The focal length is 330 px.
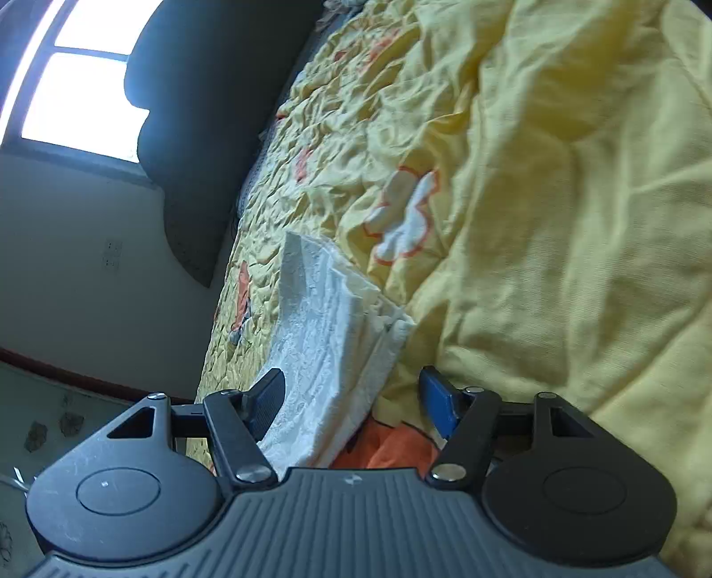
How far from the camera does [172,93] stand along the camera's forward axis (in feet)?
3.62

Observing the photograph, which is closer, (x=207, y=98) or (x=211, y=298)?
(x=207, y=98)

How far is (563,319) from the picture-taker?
0.318ft

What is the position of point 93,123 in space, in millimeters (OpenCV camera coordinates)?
(-1221, -820, 1056)

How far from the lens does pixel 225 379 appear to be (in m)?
0.57

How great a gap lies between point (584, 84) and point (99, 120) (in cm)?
177.4

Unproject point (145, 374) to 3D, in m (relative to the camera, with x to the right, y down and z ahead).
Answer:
(-1.150, 0.434, 1.576)

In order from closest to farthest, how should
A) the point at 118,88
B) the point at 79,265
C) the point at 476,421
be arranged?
the point at 476,421, the point at 118,88, the point at 79,265

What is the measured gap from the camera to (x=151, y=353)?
1.55 meters

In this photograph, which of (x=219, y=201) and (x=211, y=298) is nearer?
(x=219, y=201)

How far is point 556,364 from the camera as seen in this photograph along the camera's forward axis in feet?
0.32

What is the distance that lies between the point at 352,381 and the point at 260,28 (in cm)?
165.8

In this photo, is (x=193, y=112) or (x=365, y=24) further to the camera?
(x=193, y=112)

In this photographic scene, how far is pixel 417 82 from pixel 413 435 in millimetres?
227

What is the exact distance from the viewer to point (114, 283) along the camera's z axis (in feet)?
4.42

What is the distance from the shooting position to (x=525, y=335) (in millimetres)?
109

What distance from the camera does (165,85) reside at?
1075mm

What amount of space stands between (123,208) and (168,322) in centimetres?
62.2

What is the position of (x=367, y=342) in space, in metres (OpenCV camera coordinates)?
(0.007, 0.019, 0.140)

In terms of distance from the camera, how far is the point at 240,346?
50.5 cm

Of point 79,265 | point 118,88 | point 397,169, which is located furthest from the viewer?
point 79,265

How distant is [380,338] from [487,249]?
5.8 centimetres

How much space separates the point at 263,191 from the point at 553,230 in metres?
0.64
